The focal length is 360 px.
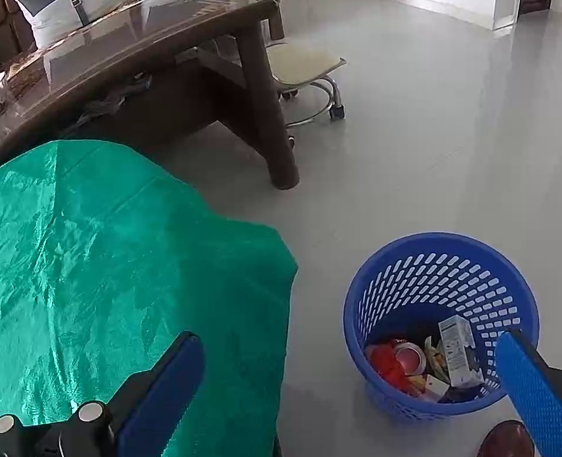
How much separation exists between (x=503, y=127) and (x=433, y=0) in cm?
140.1

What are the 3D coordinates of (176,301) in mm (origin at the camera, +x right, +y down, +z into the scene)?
(-68, 46, 222)

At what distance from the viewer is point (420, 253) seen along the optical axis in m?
0.484

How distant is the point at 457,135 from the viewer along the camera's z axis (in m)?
0.979

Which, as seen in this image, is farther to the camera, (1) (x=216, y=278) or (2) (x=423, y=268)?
(2) (x=423, y=268)

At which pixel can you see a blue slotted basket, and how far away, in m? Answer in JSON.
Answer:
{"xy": [440, 297], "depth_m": 0.553}

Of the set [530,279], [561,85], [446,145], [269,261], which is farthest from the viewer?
[561,85]

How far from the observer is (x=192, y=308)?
0.220 metres

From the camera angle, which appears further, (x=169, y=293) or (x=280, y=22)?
(x=280, y=22)

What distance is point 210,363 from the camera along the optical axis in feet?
0.682

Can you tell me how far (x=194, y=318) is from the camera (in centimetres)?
21.5

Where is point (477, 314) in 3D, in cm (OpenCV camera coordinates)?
(31.4, 14.2, 51.0)

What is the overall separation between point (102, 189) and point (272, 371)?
0.764 ft

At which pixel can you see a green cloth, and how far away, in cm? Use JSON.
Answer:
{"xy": [58, 290], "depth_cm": 24.9}

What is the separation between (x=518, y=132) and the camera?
955 millimetres

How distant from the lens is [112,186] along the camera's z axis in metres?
0.322

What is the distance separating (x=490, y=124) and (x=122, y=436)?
123.5 cm

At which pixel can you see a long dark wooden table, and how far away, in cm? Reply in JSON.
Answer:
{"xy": [146, 50], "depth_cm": 53.2}

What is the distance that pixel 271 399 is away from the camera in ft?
0.956

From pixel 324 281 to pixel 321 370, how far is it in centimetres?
19.1
